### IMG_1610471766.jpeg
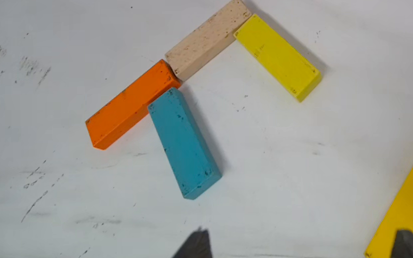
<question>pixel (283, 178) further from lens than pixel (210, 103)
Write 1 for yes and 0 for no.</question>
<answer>0</answer>
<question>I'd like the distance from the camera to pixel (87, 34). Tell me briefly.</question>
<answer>About 16.5 inches from the camera.</answer>
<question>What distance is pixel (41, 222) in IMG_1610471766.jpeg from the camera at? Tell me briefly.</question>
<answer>14.2 inches, roughly.</answer>
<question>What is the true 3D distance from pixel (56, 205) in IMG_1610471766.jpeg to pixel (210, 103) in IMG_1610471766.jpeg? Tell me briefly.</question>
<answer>They're about 6.2 inches apart.</answer>
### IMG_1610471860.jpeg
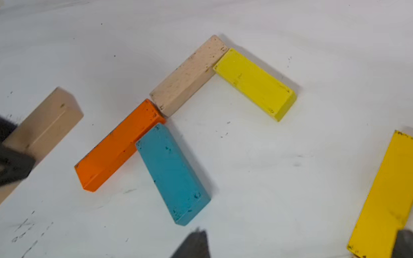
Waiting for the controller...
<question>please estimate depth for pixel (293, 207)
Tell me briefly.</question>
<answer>The depth is 10.9 inches.</answer>
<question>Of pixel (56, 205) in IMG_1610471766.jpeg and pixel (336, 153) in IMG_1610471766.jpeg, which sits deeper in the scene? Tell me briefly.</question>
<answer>It's pixel (56, 205) in IMG_1610471766.jpeg.</answer>
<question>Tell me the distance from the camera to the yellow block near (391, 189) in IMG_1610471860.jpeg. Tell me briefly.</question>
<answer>It's roughly 9.1 inches from the lens.</answer>
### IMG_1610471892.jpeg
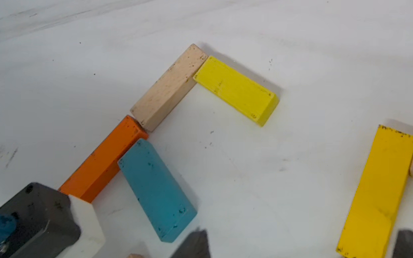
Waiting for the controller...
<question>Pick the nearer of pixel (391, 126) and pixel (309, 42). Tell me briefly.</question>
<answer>pixel (391, 126)</answer>
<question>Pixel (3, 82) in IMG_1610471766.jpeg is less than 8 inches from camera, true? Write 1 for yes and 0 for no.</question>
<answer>0</answer>
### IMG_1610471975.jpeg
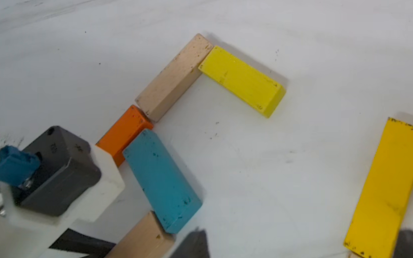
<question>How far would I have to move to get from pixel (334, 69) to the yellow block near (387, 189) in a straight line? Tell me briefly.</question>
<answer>Close to 4.2 inches.</answer>
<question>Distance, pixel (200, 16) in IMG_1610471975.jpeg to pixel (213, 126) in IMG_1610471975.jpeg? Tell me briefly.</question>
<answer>Around 5.2 inches.</answer>
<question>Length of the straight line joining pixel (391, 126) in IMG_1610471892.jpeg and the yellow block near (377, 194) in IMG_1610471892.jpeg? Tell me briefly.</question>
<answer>Around 2.2 inches, point to point.</answer>
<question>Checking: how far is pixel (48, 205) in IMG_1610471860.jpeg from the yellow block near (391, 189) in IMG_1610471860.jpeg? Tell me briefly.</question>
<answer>Approximately 12.7 inches.</answer>
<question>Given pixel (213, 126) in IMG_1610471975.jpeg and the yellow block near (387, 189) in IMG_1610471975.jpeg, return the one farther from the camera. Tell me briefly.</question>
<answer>That would be pixel (213, 126) in IMG_1610471975.jpeg.</answer>
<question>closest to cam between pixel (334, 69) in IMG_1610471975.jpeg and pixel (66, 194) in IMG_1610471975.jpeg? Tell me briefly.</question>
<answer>Closer: pixel (66, 194) in IMG_1610471975.jpeg</answer>
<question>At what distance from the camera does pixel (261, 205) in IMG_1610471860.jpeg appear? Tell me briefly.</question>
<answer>Depth: 11.4 inches.</answer>
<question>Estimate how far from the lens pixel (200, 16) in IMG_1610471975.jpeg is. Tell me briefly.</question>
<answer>It's roughly 15.2 inches from the lens.</answer>
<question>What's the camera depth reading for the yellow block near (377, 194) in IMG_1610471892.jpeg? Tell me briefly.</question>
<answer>Roughly 8.9 inches from the viewpoint.</answer>
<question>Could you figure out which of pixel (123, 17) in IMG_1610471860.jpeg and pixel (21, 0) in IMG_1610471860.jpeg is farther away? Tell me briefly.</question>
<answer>Pixel (21, 0) in IMG_1610471860.jpeg is the more distant one.</answer>
